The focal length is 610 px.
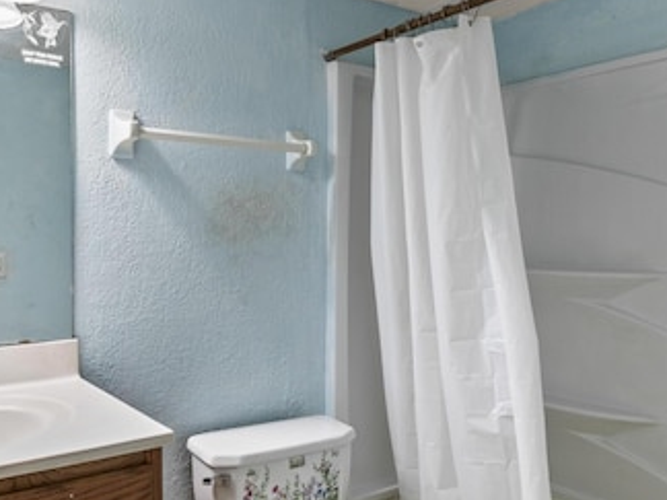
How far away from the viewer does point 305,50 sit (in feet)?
6.84

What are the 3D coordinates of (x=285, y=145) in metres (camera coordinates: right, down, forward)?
(-0.17, -0.35, 1.99)

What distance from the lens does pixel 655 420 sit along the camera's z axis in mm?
2208

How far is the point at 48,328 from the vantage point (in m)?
1.53

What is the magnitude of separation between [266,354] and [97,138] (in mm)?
887

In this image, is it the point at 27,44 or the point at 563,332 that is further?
the point at 563,332

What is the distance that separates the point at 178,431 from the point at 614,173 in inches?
65.5

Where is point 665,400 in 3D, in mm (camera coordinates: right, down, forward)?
(1007, 456, 2184)

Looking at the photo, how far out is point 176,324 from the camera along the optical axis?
1.79 m

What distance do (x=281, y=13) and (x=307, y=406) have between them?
1342 mm

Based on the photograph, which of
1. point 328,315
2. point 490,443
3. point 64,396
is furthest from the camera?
point 328,315

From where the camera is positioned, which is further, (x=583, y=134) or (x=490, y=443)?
(x=583, y=134)

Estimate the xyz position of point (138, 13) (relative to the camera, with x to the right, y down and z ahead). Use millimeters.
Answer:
(-563, -688, 1657)

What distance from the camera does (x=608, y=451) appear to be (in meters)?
2.32

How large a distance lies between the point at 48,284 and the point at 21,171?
1.02 ft

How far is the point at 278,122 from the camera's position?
203 cm

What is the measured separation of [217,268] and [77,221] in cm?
47

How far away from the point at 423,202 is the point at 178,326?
0.83 meters

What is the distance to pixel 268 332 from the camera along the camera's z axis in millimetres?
2031

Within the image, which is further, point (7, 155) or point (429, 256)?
point (429, 256)

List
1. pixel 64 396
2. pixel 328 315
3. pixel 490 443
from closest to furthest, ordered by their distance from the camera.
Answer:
pixel 64 396 → pixel 490 443 → pixel 328 315

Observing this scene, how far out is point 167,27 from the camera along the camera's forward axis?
172 cm

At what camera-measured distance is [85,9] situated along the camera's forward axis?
155 cm
